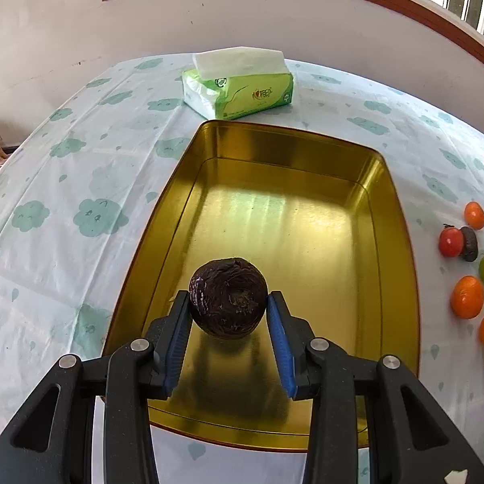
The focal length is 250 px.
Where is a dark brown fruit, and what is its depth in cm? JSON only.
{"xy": [228, 290], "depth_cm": 10.9}
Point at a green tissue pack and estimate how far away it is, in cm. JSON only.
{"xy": [232, 83], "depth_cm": 26.1}
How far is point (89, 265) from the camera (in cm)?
18.7
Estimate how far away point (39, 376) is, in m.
0.129
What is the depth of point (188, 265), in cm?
18.8
